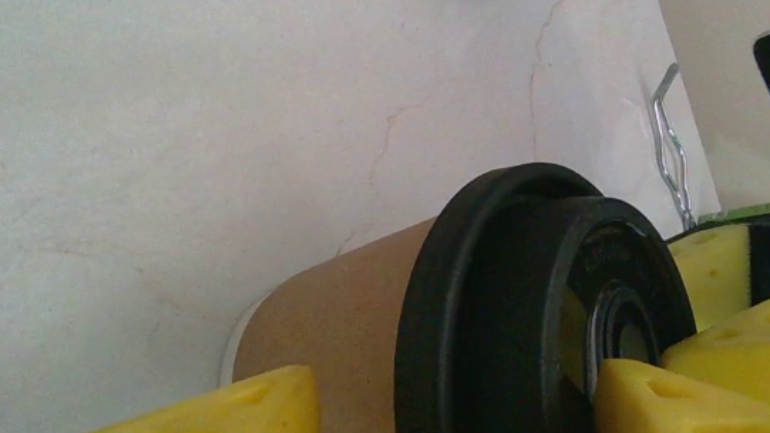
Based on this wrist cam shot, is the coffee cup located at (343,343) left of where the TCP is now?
yep
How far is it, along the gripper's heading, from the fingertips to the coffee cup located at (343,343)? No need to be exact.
~2 cm
